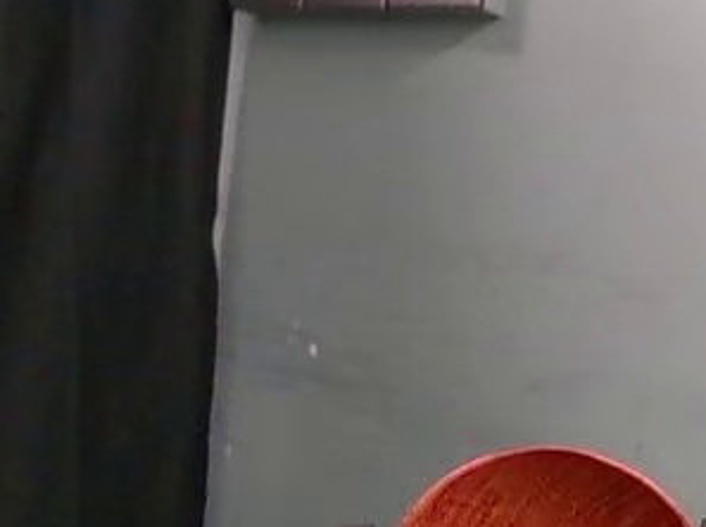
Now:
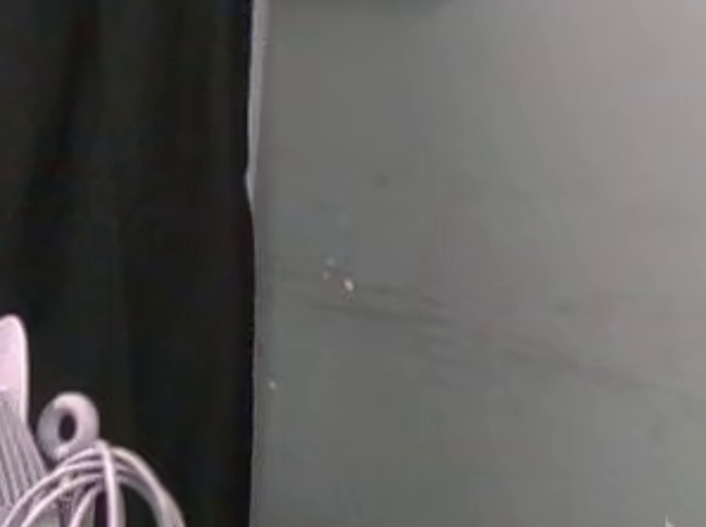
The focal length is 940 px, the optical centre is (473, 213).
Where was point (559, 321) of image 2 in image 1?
[527, 398]
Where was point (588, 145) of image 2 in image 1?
[564, 216]
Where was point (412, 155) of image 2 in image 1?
[383, 216]
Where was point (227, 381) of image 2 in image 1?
[179, 442]
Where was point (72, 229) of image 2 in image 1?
[26, 276]
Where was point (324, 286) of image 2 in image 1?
[287, 347]
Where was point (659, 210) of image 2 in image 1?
[635, 287]
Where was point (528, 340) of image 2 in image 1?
[494, 417]
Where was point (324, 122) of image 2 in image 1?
[296, 177]
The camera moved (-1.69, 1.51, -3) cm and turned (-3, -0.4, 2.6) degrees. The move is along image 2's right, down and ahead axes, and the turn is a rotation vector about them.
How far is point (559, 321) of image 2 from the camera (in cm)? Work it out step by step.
Match in image 1: (527, 398)
Lens distortion: small
With the camera's turn undone = (527, 398) rotated by (3, 0.4, -2.6) degrees = (540, 345)
Shift in y = 345 - 321 = 24 px
Pixels from centre = 345 - 213 = 132 px
Depth = (focal length * move down - pixels from centre * move ahead) / shift = (940 * 1.51 - 132 * (-3)) / 24 = (1419.4 - (-396)) / 24 = 1815.4 / 24 = 75.6 cm
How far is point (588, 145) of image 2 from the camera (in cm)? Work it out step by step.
Match in image 1: (564, 216)
Lens distortion: small
With the camera's turn undone = (564, 216) rotated by (3, 0.4, -2.6) degrees = (570, 162)
Shift in x = 570 - 588 = -18 px
Pixels from centre = 570 - 473 = 97 px
Depth = (focal length * move right - pixels from centre * move ahead) / shift = (940 * (-1.69) - 97 * (-3)) / (-18) = (-1588.6 - (-291)) / (-18) = -1297.6 / (-18) = 72.1 cm
